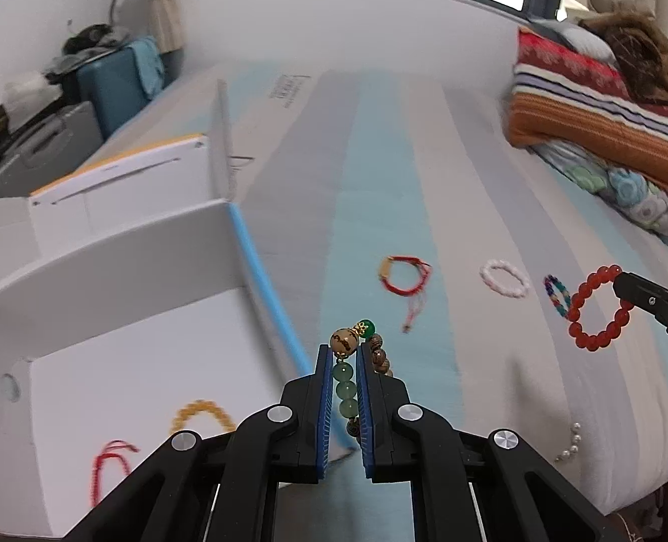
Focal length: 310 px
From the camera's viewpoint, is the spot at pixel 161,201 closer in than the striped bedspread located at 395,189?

Yes.

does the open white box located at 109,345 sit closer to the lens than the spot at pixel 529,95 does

Yes.

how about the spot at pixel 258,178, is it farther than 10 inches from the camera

Yes.

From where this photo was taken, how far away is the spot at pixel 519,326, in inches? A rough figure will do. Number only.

13

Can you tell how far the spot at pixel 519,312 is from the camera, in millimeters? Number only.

349

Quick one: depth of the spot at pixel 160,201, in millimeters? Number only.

426

